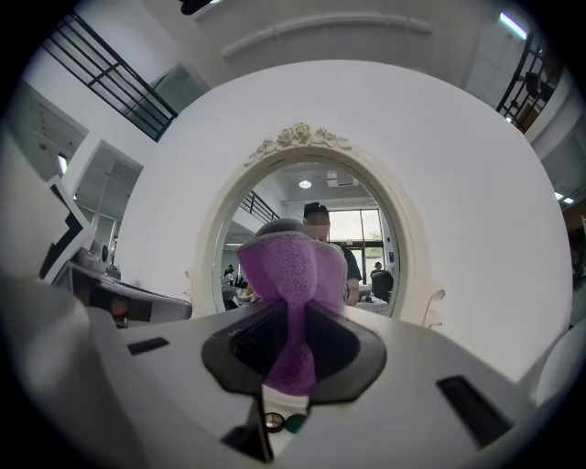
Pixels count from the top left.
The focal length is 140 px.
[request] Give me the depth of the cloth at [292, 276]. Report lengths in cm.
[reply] 10 centimetres
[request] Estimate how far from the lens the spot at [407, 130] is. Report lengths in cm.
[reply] 27 centimetres
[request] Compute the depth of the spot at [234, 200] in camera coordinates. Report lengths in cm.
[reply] 40 centimetres
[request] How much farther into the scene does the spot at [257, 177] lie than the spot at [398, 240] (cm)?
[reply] 18 centimetres
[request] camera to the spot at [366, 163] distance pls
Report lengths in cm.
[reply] 27 centimetres
